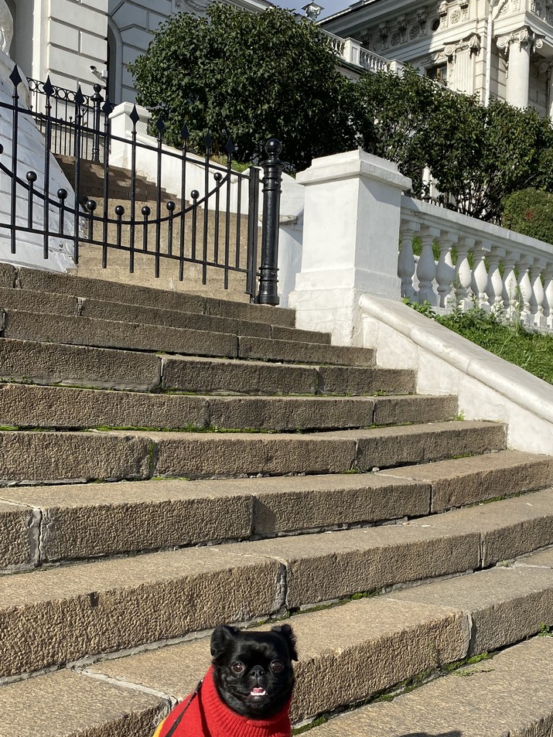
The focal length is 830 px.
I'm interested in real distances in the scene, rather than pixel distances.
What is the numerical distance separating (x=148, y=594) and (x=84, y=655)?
0.86 feet

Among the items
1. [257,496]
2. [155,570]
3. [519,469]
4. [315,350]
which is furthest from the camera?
[315,350]

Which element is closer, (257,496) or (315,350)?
(257,496)

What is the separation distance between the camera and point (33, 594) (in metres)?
2.36

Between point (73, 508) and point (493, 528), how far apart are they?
2.24m

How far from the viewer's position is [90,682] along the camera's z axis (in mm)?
2245

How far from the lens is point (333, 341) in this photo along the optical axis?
6.96 m

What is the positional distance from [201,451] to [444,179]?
1750 cm

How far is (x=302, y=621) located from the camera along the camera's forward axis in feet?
9.64

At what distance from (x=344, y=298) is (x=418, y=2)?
35508mm

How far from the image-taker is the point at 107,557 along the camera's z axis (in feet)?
9.52

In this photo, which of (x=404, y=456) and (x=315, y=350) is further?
(x=315, y=350)

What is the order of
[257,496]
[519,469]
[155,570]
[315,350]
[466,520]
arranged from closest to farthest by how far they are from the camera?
[155,570] → [257,496] → [466,520] → [519,469] → [315,350]

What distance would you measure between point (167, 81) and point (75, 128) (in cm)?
1054

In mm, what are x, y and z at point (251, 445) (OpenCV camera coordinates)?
(-120, 376, 4062)

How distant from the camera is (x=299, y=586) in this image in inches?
121

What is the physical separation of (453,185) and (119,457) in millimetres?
17913

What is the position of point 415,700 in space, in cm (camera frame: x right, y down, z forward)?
(47, 112, 276)

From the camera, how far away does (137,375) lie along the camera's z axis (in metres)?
4.51

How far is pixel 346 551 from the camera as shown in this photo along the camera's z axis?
3.31m

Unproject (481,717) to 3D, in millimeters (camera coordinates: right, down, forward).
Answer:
(663, 1129, 2629)

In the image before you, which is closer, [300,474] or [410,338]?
[300,474]

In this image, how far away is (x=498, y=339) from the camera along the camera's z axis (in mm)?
8058
